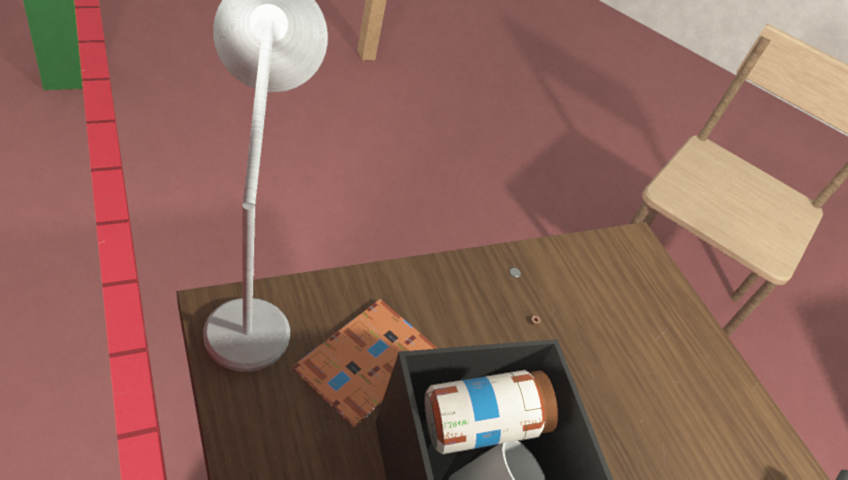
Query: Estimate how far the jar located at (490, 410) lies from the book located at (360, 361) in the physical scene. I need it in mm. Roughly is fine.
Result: about 271 mm
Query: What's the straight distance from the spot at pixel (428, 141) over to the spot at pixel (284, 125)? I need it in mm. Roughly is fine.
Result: about 529 mm
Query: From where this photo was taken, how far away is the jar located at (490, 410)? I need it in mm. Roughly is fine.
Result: about 746 mm
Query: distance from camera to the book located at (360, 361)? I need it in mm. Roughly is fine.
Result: about 966 mm
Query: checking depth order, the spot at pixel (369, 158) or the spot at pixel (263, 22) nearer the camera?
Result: the spot at pixel (263, 22)
